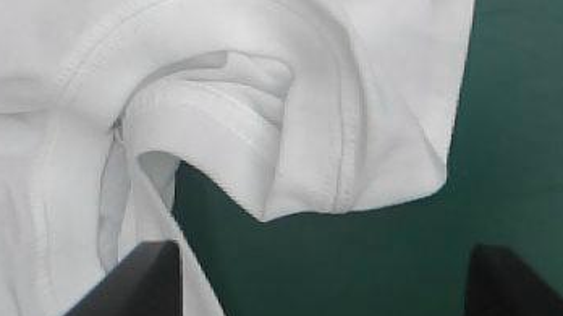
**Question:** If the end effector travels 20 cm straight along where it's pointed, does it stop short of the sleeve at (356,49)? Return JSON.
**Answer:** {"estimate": false}

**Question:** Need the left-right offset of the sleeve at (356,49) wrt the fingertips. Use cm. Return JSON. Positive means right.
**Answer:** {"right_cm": 1.1}

